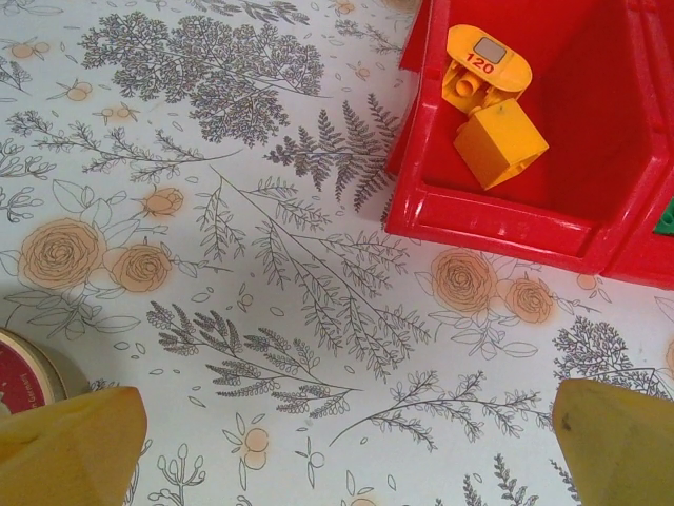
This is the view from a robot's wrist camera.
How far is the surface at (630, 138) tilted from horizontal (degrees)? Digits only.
89
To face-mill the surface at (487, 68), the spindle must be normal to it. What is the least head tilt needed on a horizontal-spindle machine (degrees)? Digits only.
88
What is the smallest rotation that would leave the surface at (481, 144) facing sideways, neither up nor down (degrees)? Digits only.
0
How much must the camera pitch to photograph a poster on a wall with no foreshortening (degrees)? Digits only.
66
